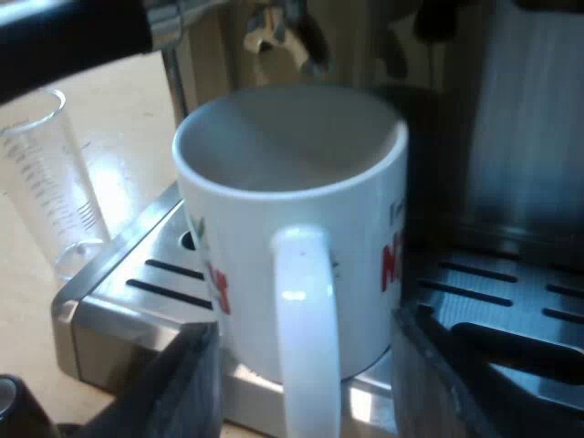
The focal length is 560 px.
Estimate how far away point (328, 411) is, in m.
0.160
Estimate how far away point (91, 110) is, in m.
0.562
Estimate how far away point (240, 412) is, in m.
0.248
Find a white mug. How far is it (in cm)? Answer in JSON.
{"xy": [293, 171], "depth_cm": 24.0}
